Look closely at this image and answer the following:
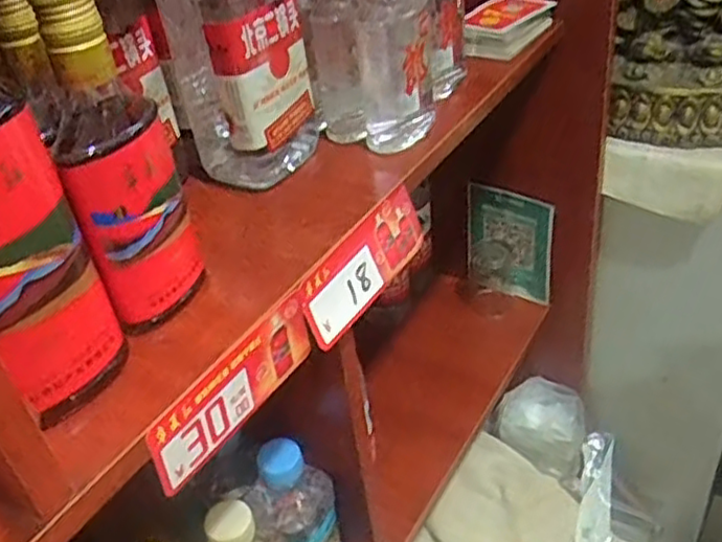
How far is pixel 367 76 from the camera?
0.49m

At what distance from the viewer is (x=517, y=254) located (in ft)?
2.74

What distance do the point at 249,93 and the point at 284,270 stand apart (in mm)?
114

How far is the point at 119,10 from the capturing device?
0.44m

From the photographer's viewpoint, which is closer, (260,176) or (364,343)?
(260,176)

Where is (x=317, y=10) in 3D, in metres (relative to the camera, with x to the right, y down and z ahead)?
(-0.029, -0.174, 0.487)

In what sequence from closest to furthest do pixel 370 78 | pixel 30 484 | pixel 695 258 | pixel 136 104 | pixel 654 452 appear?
pixel 30 484 → pixel 136 104 → pixel 370 78 → pixel 695 258 → pixel 654 452

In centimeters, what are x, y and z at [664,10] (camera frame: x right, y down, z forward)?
(29.5, -25.3, 70.7)

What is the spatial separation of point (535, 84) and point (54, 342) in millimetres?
566

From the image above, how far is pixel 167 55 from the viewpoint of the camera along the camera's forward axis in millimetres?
455

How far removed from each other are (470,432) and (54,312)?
0.53 meters

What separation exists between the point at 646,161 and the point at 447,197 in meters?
0.22

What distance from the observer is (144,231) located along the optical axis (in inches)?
14.21

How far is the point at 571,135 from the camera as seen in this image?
0.75 meters

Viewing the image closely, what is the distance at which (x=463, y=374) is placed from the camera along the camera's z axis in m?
0.82

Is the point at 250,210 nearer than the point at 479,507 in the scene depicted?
Yes

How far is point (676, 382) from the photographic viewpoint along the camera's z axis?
0.95 metres

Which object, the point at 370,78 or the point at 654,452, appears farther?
the point at 654,452

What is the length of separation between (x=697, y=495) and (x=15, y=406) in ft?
3.22

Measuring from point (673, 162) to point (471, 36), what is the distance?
26.9 centimetres

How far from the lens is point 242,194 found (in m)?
0.49

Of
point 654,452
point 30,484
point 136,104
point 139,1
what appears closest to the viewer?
point 30,484

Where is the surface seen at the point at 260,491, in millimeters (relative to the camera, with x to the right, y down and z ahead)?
(-75, 163, 538)
